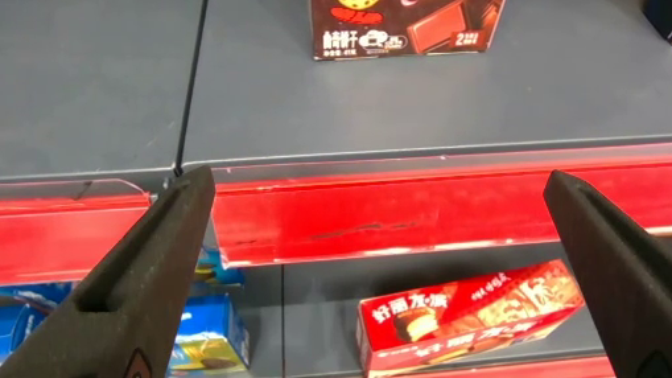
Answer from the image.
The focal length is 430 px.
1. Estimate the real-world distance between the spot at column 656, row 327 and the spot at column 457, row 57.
16.6 cm
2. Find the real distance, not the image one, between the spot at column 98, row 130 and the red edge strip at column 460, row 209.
16.1 cm
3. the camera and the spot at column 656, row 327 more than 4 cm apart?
yes
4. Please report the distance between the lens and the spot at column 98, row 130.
19.1 cm
